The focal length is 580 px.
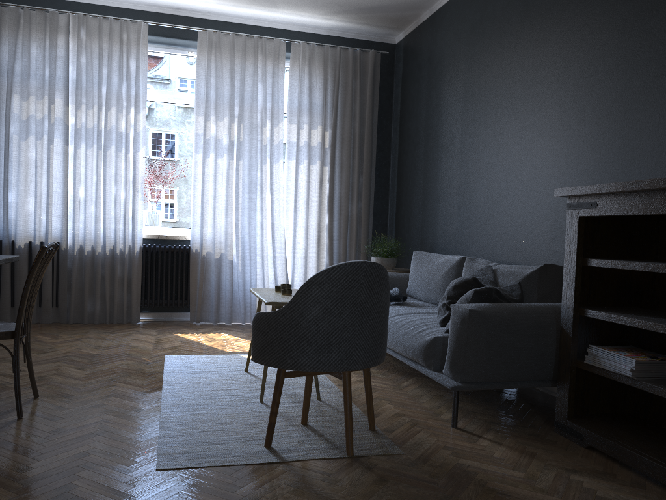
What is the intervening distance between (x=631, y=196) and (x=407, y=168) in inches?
137

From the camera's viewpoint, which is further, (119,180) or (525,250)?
(119,180)

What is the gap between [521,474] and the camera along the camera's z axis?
2.27m

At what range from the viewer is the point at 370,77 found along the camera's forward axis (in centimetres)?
584

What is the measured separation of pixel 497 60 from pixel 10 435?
3.78 metres

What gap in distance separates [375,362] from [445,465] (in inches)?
19.4

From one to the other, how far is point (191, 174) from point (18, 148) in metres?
1.55

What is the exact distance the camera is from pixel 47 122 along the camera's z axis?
203 inches

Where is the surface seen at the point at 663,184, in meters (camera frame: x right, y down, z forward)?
(1.23, -0.28, 2.14)

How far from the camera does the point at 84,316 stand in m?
5.25

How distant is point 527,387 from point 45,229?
431 centimetres

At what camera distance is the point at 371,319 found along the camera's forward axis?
2397 mm

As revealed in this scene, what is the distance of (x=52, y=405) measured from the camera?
2896 mm

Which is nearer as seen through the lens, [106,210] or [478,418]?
[478,418]

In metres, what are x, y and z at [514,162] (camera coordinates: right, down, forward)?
(1.24, -0.66, 3.92)

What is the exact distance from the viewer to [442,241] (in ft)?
16.2

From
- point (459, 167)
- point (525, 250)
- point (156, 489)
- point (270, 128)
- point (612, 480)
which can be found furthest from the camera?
point (270, 128)

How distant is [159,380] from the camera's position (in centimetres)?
344

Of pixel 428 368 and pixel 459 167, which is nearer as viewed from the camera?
pixel 428 368

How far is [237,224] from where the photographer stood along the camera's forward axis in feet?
18.2

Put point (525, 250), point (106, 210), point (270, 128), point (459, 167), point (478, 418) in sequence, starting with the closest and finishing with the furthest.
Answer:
1. point (478, 418)
2. point (525, 250)
3. point (459, 167)
4. point (106, 210)
5. point (270, 128)

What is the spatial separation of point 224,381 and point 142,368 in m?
0.62

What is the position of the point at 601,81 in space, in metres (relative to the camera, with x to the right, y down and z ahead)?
(1.46, -0.96, 3.14)
